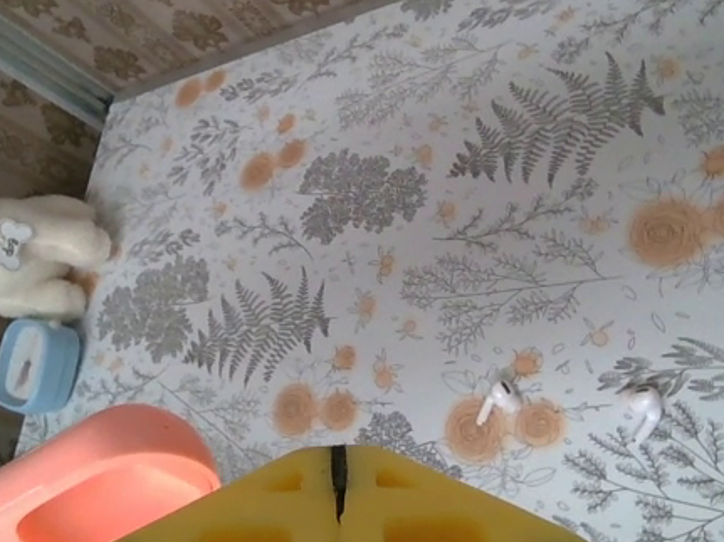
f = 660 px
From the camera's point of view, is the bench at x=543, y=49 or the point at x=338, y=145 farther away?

point at x=338, y=145

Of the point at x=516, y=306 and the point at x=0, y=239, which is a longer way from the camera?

point at x=0, y=239

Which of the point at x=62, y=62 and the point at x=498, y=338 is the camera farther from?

point at x=62, y=62

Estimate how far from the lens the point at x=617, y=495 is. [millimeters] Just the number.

382

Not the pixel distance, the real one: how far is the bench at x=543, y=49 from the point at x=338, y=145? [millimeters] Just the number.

190

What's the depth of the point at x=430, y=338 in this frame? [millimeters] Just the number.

475

